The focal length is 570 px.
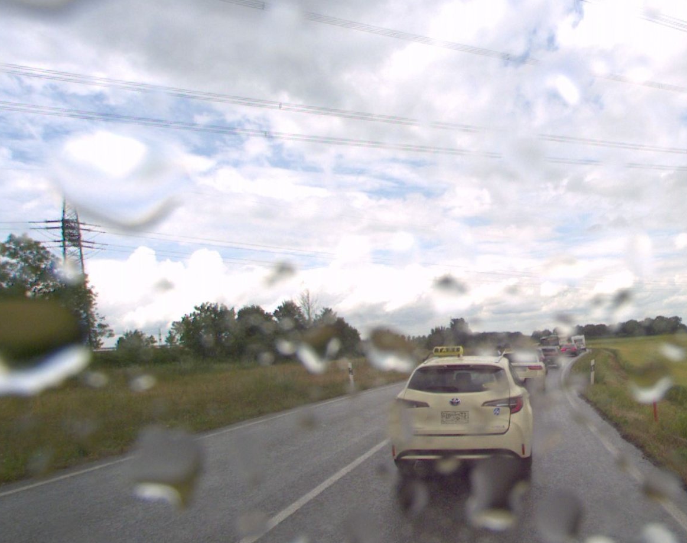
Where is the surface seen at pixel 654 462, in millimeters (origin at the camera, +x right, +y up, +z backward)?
(3948, -2381, -6389)

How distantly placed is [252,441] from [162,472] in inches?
99.9

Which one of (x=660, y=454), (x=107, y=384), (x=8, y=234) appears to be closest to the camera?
(x=660, y=454)

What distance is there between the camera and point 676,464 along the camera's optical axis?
228 inches

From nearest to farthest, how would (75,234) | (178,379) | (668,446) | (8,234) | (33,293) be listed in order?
1. (668,446)
2. (178,379)
3. (8,234)
4. (33,293)
5. (75,234)

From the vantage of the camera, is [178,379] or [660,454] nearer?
[660,454]

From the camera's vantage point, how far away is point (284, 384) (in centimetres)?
2770

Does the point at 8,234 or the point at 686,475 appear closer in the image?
the point at 686,475

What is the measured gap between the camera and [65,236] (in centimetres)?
8095

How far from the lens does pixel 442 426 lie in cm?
622

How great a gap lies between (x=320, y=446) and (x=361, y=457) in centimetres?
146

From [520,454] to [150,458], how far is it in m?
5.90

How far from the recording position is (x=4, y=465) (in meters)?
10.1

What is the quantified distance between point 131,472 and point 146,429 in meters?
5.94

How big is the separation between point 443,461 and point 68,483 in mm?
4717

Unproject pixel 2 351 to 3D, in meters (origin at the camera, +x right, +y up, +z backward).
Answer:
(-27.35, -7.14, -57.16)

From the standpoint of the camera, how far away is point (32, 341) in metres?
57.2

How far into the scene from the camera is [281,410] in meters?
16.1

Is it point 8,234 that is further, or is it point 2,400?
point 8,234

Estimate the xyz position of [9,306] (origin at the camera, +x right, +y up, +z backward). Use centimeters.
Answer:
(-2668, -346, -5733)

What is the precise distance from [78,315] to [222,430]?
173ft

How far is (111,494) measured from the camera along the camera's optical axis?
690 centimetres

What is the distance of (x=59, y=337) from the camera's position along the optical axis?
57137 millimetres
